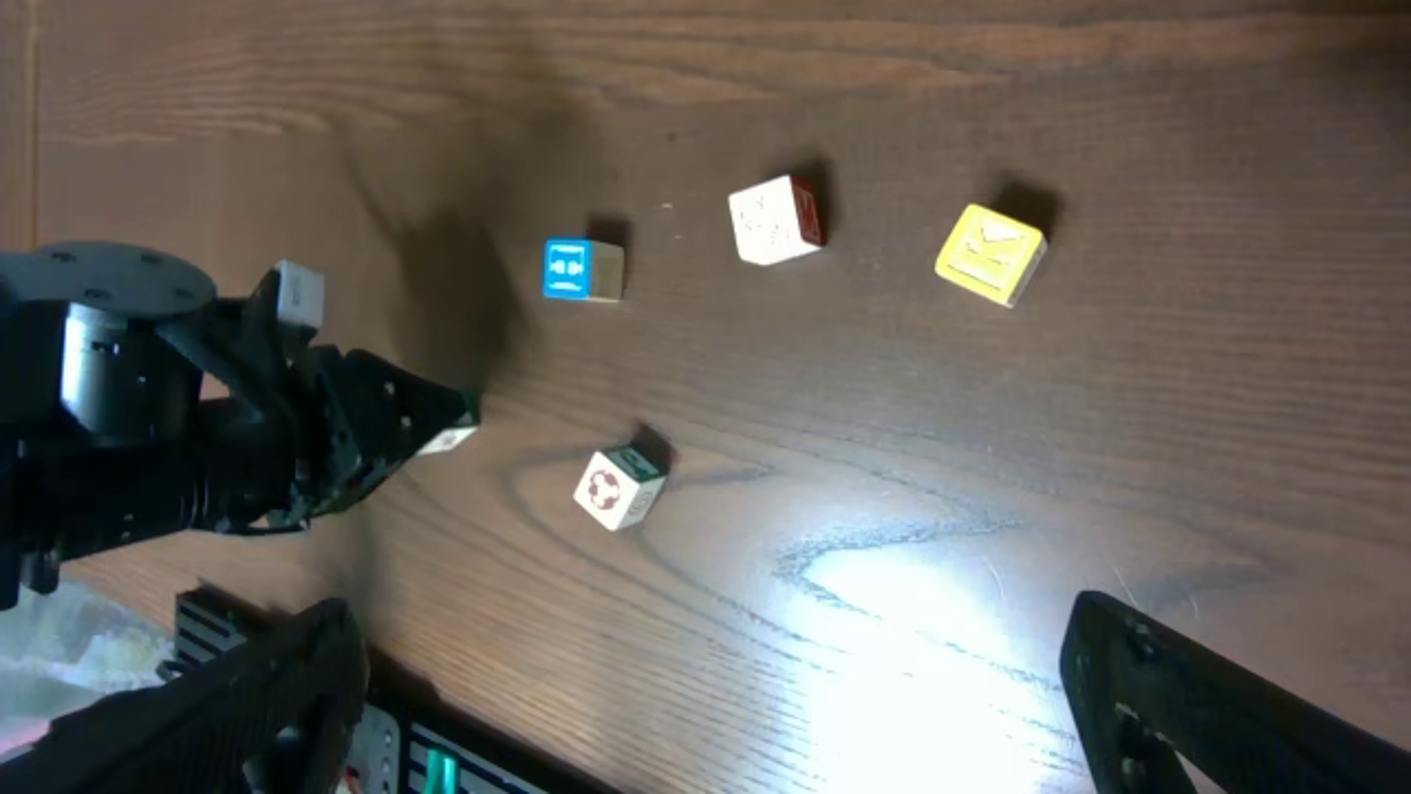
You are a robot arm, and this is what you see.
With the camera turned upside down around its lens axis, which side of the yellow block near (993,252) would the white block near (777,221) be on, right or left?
right
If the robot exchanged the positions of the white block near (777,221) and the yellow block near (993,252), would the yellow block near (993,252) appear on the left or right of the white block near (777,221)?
left
